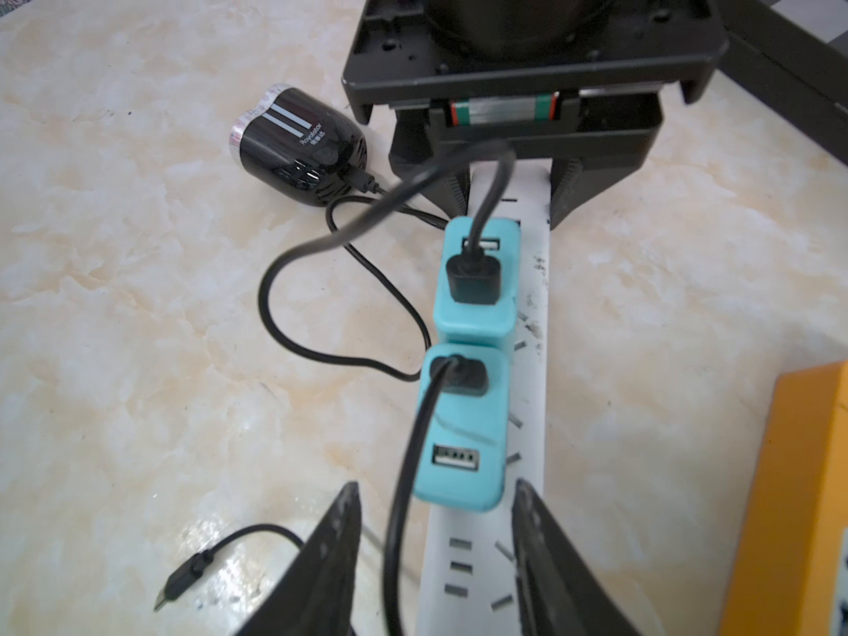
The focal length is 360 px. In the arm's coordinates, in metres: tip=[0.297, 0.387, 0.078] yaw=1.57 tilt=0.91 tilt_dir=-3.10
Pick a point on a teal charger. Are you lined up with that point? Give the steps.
Teal charger: pixel (463, 460)
Spot straight below the gripper: (438, 507)
Gap right in the image ≈ 0.007 m
Gap up in the image ≈ 0.012 m
Image right, in the arm's axes = (cos(yaw), sin(yaw)) = (cos(1.57), sin(1.57)) = (0.001, 1.000)
Image up, in the arm's axes = (-sin(yaw), cos(yaw)) = (-1.000, 0.001)
Move = gap right * image right + gap up * image up = 0.007 * (0.001, 1.000) + 0.012 * (-1.000, 0.001) = (-0.012, 0.007) m
New position = tip + move = (0.297, 0.387) + (-0.012, 0.007) = (0.285, 0.394) m
Length of the move = sqrt((-0.012)^2 + 0.007^2) = 0.014 m
Lined up (within 0.02 m)? 0.014 < 0.02, so yes
